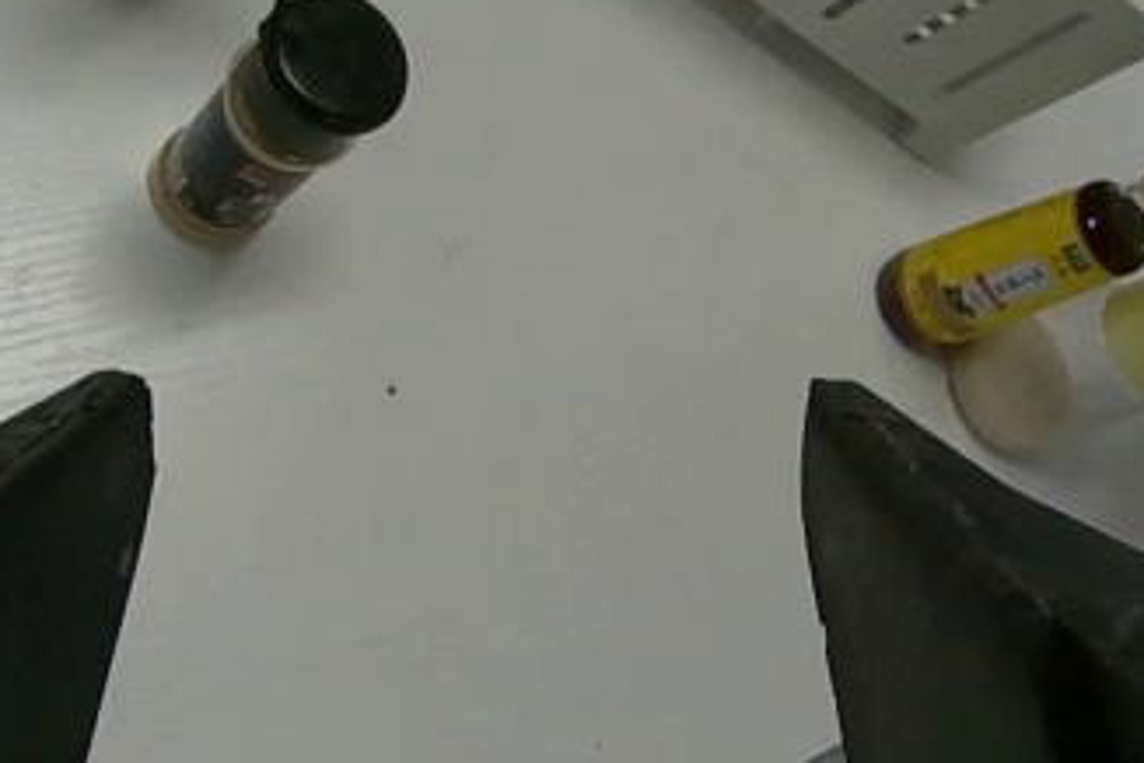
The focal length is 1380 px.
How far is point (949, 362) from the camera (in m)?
0.588
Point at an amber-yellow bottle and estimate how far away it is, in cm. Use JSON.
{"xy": [977, 278], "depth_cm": 53.4}
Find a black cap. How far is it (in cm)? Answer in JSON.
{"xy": [330, 57], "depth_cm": 35.3}
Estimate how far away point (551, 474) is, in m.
0.471
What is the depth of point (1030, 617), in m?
0.082
